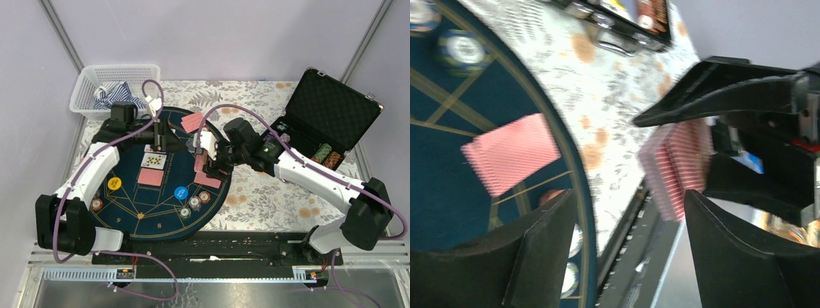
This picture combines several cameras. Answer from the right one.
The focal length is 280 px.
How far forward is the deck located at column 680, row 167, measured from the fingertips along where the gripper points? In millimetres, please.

40

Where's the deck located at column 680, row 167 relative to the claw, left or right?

right

